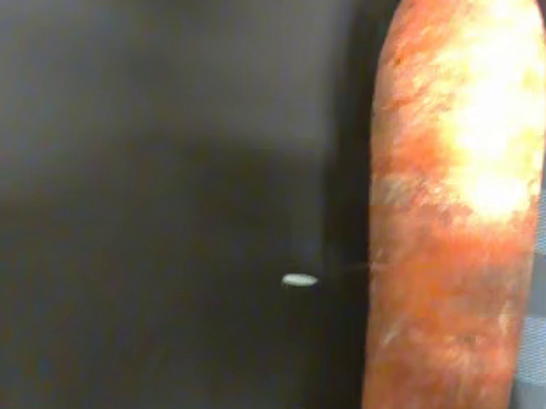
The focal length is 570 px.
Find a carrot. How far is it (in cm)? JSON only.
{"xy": [462, 83], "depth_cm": 8.4}
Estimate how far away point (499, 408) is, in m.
0.087
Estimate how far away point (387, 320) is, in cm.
9.0
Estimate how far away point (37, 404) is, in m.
0.108
